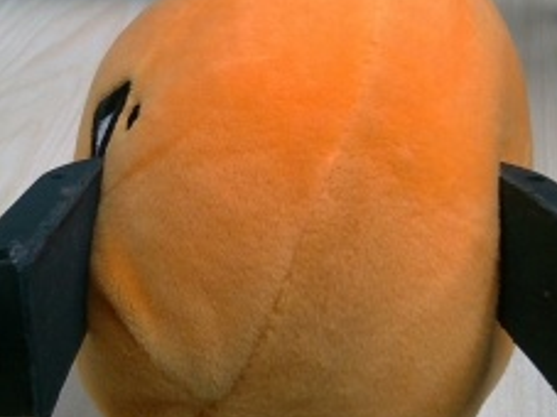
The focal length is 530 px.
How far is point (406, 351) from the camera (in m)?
0.072
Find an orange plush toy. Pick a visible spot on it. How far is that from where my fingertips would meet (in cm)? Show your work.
Where the fingertips would meet: pixel (285, 192), depth ≈ 11.4 cm
Orange plush toy: pixel (307, 114), depth ≈ 7.4 cm
Ahead = object depth - fingertip depth = 7.4 - 11.4 = -4.0 cm
Right of the fingertips ≈ 0.0 cm
Down from the fingertips ≈ -1.3 cm
Total distance = √(ahead² + right² + down²) = √((-4.0)² + 0.0² + (-1.3)²) = 4.2 cm
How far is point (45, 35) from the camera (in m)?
0.268
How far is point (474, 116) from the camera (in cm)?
8.3
